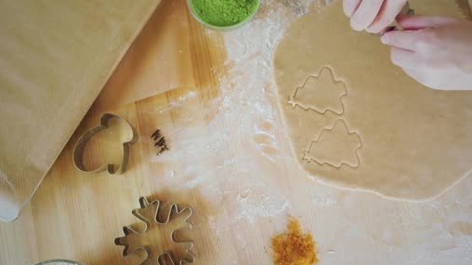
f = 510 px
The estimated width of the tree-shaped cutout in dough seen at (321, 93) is 6.0 cm.
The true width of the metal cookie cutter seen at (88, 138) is 7.1 cm.
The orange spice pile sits 67.8 cm from the camera.
